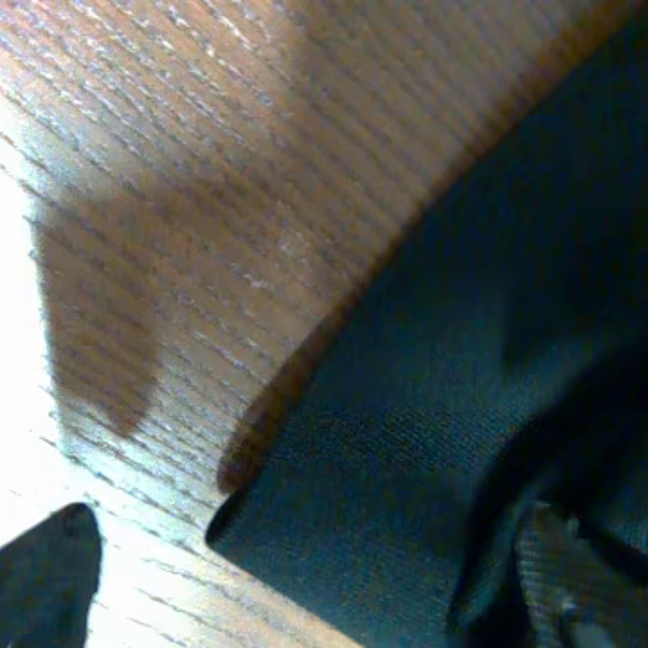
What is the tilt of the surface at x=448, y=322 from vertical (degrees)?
80 degrees
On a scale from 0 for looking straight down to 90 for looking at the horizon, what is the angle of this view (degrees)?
22 degrees
